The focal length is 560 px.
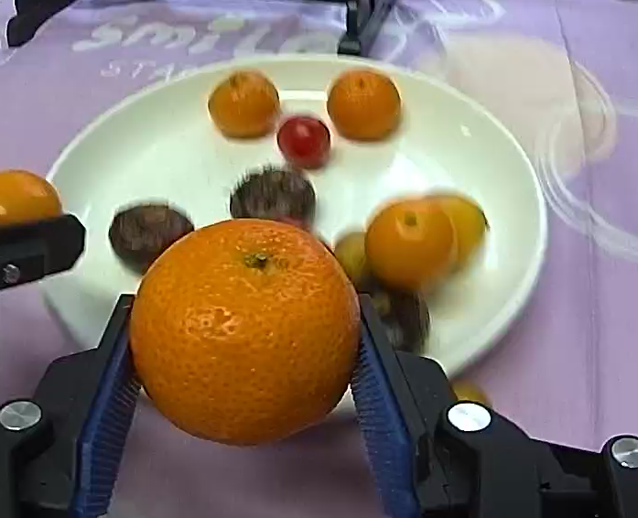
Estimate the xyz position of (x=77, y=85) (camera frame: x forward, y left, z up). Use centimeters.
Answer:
(39.5, 18.8, 13.2)

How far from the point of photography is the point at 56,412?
8.0cm

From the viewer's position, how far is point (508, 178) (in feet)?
0.94

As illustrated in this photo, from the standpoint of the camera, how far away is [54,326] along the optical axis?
0.25 m

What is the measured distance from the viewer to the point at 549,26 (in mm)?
419

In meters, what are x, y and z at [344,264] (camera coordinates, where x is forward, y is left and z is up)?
(0.247, -0.011, -0.002)

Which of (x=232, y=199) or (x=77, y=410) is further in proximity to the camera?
(x=232, y=199)

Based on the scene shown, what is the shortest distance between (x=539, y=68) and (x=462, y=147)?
0.13 meters

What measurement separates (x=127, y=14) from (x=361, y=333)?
0.49m

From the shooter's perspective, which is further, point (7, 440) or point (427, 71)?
point (427, 71)

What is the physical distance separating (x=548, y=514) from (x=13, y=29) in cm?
58.5

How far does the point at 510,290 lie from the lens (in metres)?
0.23

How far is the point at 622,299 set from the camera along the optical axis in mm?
250

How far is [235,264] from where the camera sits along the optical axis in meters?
0.10

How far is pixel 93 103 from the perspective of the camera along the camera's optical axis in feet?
1.24

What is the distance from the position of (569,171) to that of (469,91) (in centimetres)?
10.0

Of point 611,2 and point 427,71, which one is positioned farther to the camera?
point 611,2
